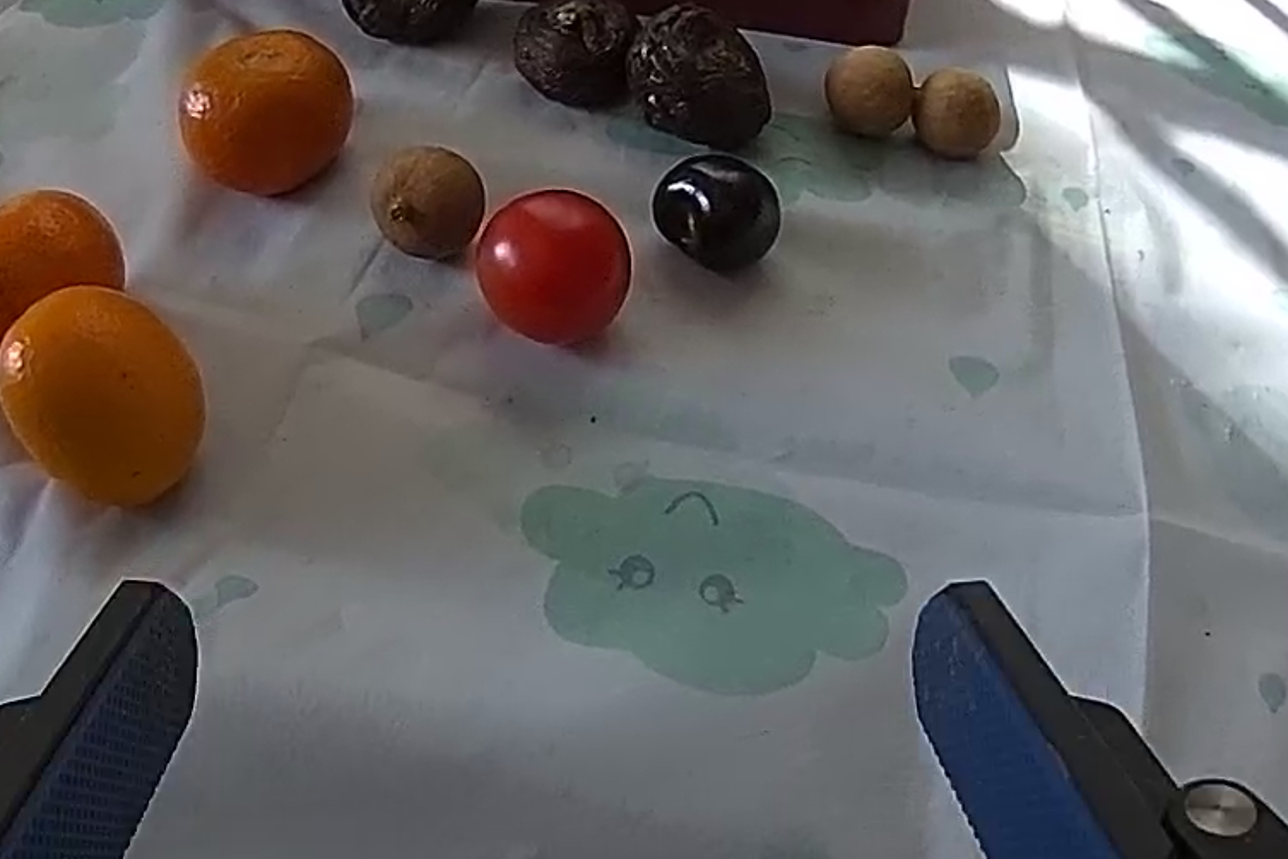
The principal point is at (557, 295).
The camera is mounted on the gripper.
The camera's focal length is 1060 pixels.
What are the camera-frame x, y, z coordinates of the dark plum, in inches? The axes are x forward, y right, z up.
(8.6, 1.3, 0.8)

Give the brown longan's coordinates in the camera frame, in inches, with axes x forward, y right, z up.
(8.5, -1.0, 0.9)

